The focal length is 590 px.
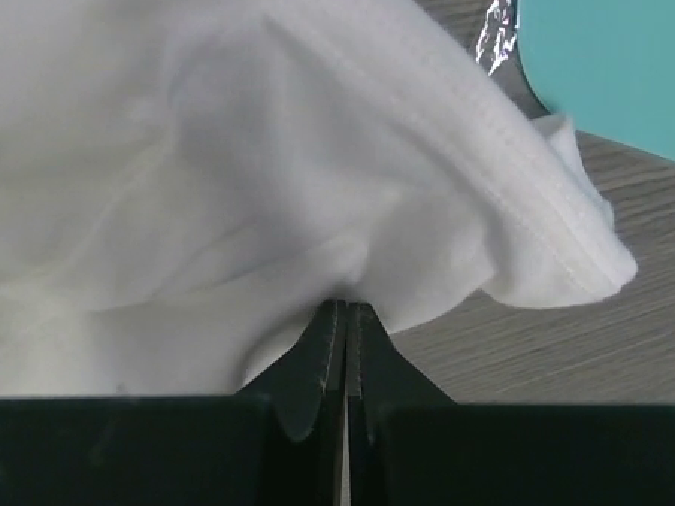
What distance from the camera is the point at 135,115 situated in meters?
0.12

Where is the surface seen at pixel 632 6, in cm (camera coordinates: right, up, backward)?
(7.0, 5.8, -13.5)

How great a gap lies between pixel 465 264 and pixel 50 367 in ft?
0.33

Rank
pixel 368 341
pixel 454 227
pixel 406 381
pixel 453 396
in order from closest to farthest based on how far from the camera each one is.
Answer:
pixel 406 381 < pixel 368 341 < pixel 454 227 < pixel 453 396

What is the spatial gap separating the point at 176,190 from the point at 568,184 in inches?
3.28

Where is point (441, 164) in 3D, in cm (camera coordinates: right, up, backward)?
(2.2, 1.9, -12.4)

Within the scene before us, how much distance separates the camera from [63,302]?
0.430ft

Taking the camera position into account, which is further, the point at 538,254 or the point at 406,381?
the point at 538,254

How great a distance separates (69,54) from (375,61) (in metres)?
0.06

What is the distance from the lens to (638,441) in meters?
0.03

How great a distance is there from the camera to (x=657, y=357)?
0.662 ft

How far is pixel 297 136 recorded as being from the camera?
0.403 feet

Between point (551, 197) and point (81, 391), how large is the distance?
11.8 centimetres

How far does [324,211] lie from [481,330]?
0.222 ft

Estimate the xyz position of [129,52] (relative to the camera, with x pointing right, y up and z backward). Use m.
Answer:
(-0.039, 0.037, -0.109)

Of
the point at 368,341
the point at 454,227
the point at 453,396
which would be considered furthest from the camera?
the point at 453,396

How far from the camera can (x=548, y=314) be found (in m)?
0.18

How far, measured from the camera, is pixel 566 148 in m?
0.14

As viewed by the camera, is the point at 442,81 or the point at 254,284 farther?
the point at 254,284

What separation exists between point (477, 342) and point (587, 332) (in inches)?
1.60

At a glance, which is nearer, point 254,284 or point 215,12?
point 215,12

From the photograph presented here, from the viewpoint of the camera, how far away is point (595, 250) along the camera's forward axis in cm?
12.9

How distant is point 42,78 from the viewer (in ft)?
0.35
